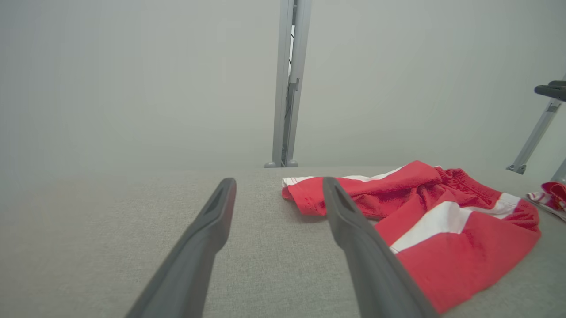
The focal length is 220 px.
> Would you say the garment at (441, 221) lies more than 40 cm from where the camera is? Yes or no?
No
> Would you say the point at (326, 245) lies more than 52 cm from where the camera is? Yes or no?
No
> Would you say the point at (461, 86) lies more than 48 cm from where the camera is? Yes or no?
Yes
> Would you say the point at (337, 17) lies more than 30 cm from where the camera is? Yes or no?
Yes
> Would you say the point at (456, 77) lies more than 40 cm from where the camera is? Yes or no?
Yes
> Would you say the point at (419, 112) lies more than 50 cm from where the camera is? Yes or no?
Yes
